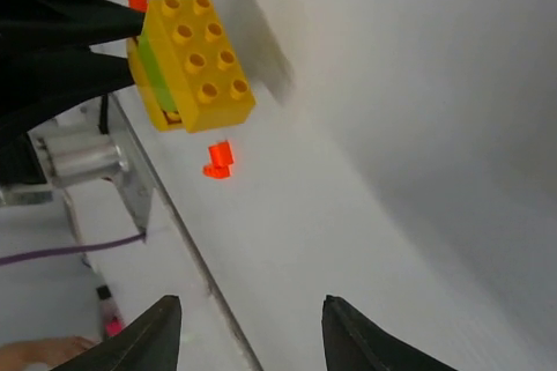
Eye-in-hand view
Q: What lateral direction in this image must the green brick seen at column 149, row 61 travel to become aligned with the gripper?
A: right
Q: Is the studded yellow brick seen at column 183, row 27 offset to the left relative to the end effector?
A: yes
